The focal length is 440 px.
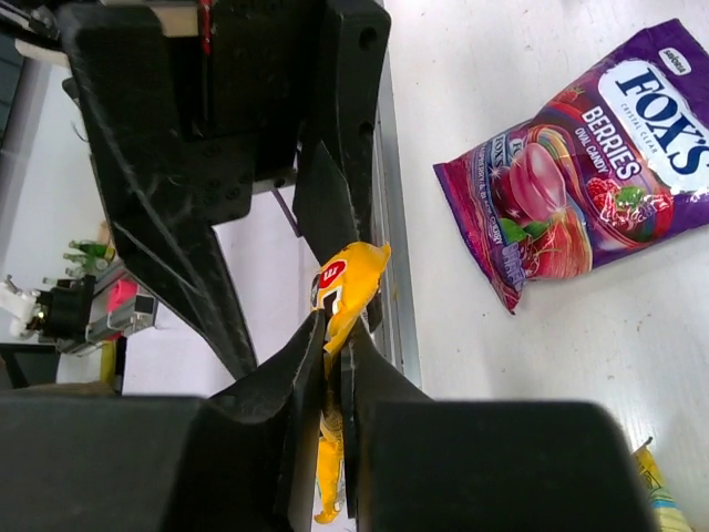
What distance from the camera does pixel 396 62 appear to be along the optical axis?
0.45m

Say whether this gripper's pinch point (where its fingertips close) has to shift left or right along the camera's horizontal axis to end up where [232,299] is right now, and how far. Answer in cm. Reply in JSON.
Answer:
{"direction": "left", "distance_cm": 3.5}

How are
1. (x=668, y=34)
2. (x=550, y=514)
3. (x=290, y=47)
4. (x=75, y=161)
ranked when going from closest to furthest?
(x=550, y=514) → (x=290, y=47) → (x=668, y=34) → (x=75, y=161)

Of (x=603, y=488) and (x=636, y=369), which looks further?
(x=636, y=369)

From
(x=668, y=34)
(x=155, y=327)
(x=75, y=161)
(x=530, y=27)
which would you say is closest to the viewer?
(x=668, y=34)

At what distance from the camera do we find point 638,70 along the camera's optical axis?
0.26m

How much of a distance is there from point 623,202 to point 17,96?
2.67 metres

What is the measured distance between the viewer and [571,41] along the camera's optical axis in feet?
1.03

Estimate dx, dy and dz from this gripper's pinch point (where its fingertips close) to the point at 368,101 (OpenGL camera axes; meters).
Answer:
(0.011, 0.081, -0.013)

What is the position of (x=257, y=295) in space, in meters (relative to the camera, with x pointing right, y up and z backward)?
(-0.122, -0.028, -0.543)

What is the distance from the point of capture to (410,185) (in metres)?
0.39

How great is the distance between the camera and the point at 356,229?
0.17 meters

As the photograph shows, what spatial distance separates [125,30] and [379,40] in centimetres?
8.3

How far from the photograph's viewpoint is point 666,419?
0.23 meters

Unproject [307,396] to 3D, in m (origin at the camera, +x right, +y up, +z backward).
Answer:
(-0.010, -0.025, -0.089)

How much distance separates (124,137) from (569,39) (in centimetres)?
32.4

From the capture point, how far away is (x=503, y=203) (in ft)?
0.96

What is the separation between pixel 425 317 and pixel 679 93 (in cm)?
21.5

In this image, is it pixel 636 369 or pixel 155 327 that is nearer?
pixel 636 369

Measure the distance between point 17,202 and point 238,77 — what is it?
7.825 ft

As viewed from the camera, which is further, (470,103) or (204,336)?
(470,103)

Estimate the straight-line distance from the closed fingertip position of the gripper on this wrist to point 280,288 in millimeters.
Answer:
369

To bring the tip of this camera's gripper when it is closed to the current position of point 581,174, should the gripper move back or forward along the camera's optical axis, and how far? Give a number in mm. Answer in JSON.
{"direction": "forward", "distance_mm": 105}

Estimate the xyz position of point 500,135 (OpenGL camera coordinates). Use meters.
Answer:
(0.103, 0.097, -0.307)

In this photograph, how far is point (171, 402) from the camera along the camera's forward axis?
39 mm

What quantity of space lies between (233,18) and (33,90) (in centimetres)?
265.6

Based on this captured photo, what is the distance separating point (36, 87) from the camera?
213.6cm
